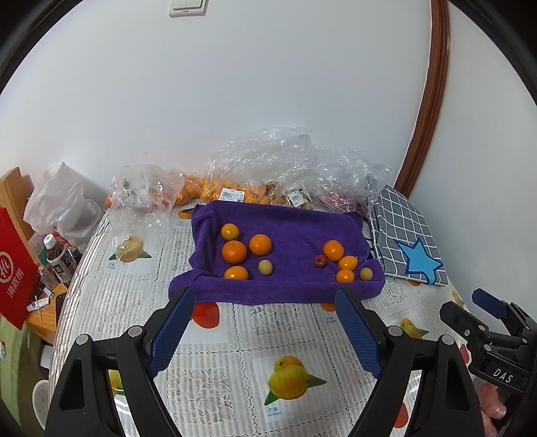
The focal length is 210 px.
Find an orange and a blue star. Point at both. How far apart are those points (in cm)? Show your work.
Orange: pixel (234, 251), depth ≈ 33.7 cm
Blue star: pixel (418, 261), depth ≈ 40.5 cm
Offset in the image plane ≈ 43.4 cm
Depth offset = 40.5 - 33.7 = 6.8 cm
Distance = √(offset in the image plane² + depth offset²) = √(43.4² + 6.8²) = 43.9 cm
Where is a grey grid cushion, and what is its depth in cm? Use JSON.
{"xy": [396, 219], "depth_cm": 49.4}
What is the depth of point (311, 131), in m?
0.524
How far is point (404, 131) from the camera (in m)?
0.554
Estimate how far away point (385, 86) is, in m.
0.443
